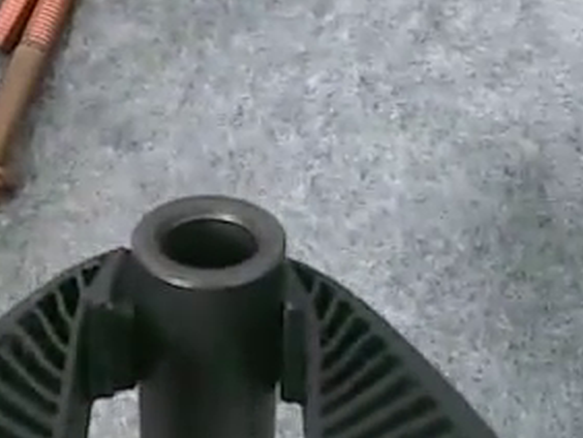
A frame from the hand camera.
I need to know if pixel [488, 11] is closer than 44 centimeters to the camera. Write 1 for yes and 0 for no.
1
Could you estimate how far pixel [408, 387] is from the camera, in cm? Just the number.
10.6
From where this photo was taken, how far away is pixel [201, 319], in cm? Just the number.
11.6
Which object lies further away from the lens, pixel [575, 222] or pixel [118, 5]?
pixel [118, 5]
Give me the range from the camera to pixel [548, 69]. (Unit: cm) Just the number.
23.0
camera to pixel [178, 114] distance pls
(Unit: cm) Just the number.
24.9
